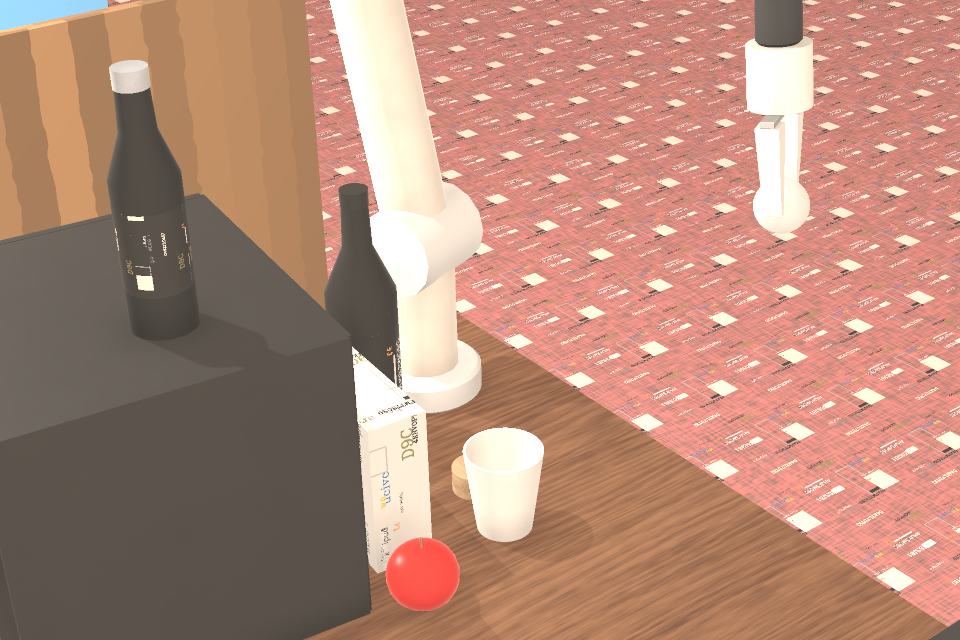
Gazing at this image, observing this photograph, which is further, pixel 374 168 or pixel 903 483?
pixel 903 483

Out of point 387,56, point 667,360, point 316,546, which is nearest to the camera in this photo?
point 316,546

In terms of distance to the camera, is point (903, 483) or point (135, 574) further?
point (903, 483)

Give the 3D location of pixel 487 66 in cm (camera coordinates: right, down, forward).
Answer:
(2.3, -77.1, 458.6)

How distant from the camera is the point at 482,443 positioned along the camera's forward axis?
150.9 cm

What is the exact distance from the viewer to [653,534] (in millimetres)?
1503

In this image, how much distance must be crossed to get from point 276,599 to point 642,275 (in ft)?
6.955

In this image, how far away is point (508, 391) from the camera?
1745 millimetres

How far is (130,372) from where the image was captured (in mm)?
1223

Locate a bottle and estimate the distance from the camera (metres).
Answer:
(149, 215), 1.213 metres

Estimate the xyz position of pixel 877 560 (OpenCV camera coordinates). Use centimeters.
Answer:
(64.9, 39.3, 246.2)

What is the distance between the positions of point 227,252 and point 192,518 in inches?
10.85

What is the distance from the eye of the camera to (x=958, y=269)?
3.350 m

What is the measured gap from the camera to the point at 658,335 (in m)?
3.125

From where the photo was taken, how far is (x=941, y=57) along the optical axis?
4.560 metres

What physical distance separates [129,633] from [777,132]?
2.302 feet

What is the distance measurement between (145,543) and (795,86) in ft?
2.225

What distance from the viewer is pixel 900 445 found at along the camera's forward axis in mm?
2751
